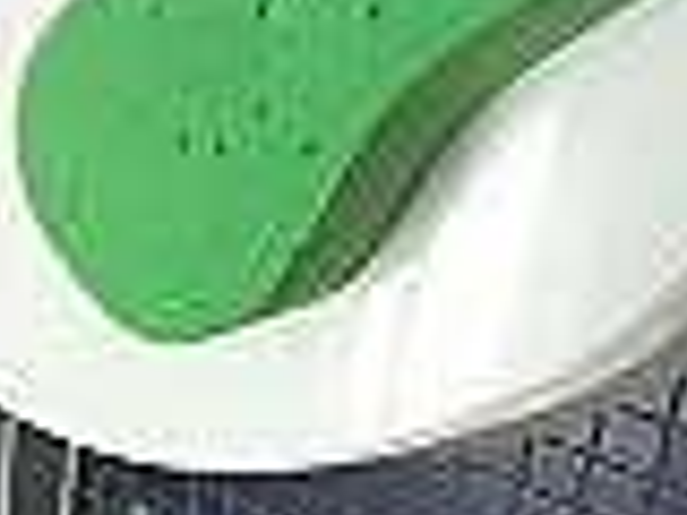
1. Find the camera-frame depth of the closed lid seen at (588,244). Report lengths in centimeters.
22.6 cm
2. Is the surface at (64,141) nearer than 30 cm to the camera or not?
yes
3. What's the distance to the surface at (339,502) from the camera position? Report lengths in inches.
32.8 in
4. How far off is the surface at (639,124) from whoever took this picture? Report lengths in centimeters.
21.3 cm
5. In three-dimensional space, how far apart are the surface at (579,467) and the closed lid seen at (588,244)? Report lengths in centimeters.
51.7 cm
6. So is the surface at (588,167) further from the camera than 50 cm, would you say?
no
